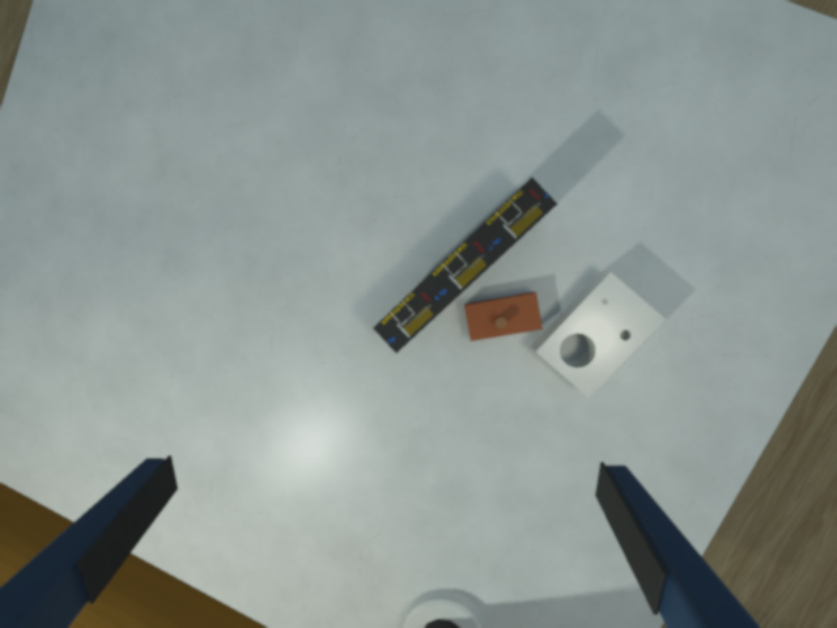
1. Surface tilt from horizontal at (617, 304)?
~0°
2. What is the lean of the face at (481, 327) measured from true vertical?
~90°
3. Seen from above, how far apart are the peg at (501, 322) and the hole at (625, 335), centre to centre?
~4.5 inches
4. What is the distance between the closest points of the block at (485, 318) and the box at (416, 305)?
~0.4 inches
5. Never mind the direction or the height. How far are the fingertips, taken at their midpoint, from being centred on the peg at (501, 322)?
~1.8 inches
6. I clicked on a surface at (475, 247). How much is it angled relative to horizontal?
~0°
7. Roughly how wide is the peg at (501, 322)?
~0.4 inches
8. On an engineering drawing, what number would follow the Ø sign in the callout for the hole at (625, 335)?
~0.4 inches
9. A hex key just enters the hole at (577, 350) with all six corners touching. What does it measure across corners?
~1.3 inches
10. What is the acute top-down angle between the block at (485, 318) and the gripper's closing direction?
~11°
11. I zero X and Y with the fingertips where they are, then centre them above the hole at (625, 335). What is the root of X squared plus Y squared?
~6.2 inches
